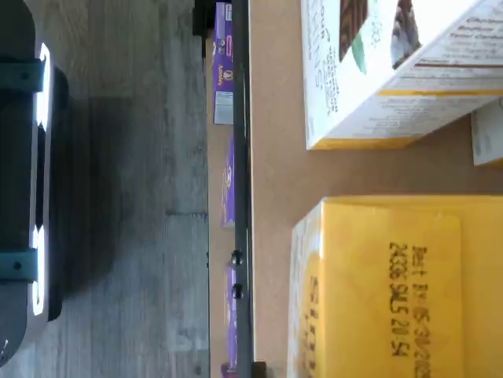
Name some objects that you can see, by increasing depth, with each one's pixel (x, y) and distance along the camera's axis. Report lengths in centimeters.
1. white and yellow box: [383, 73], 15.0 cm
2. white and yellow box: [486, 121], 25.2 cm
3. purple box: [222, 45], 73.4 cm
4. purple box: [230, 272], 73.5 cm
5. purple box: [228, 202], 75.1 cm

